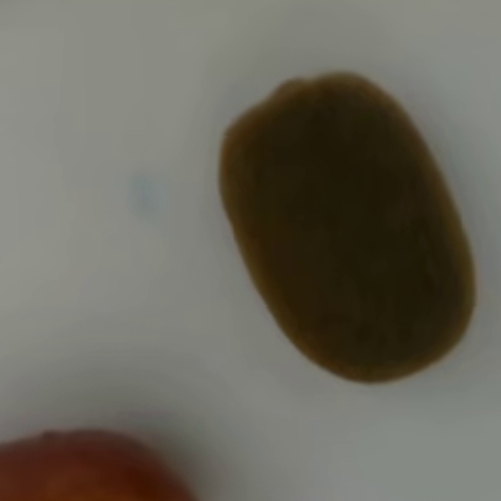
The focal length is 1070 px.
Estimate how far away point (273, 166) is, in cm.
25.7
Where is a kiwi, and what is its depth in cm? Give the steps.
Location: (346, 221)
Edges: (285, 82), (410, 373)
Size in the image = sqrt((410 - 285)**2 + (373 - 82)**2) = 317 px
Actual size ~ 7.7 cm
Distance = focal length * actual size / size in the image = 1070 * 7.7 / 317 = 26.0 cm
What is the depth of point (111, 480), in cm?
23.6
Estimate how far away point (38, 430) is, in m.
0.282
